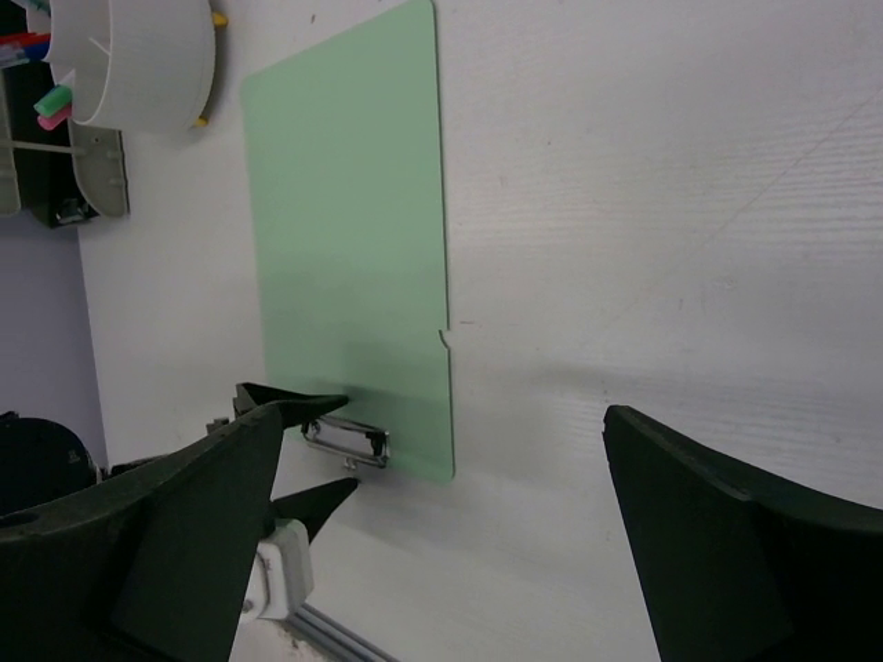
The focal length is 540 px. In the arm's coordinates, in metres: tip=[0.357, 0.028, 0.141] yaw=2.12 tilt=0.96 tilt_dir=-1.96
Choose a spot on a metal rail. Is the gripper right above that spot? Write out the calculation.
Metal rail: pixel (345, 637)
Where the gripper would land: (646, 351)
Gap right in the image: about -0.251 m
Gap up in the image: about -0.272 m
Image right, in the arm's axes = (cos(yaw), sin(yaw)) = (cos(2.12), sin(2.12)) = (-0.522, 0.853)
Image up, in the arm's axes = (-sin(yaw), cos(yaw)) = (-0.853, -0.522)
Move = gap right * image right + gap up * image up = -0.251 * (-0.522, 0.853) + (-0.272) * (-0.853, -0.522) = (0.363, -0.072) m
Target = tip + move = (0.357, 0.028) + (0.363, -0.072) = (0.720, -0.044) m
Length of the move = sqrt(0.363^2 + (-0.072)^2) = 0.370 m
Lined up (within 0.02 m)? 0.370 >= 0.02, so no
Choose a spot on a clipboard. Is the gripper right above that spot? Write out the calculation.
Clipboard: pixel (352, 235)
Where the gripper would land: (646, 351)
Gap right in the image: about -0.214 m
Gap up in the image: about 0.066 m
Image right, in the arm's axes = (cos(yaw), sin(yaw)) = (cos(2.12), sin(2.12)) = (-0.522, 0.853)
Image up, in the arm's axes = (-sin(yaw), cos(yaw)) = (-0.853, -0.522)
Move = gap right * image right + gap up * image up = -0.214 * (-0.522, 0.853) + 0.066 * (-0.853, -0.522) = (0.055, -0.217) m
Target = tip + move = (0.357, 0.028) + (0.055, -0.217) = (0.412, -0.189) m
Length of the move = sqrt(0.055^2 + (-0.217)^2) = 0.224 m
Lined up (within 0.02 m)? 0.224 >= 0.02, so no
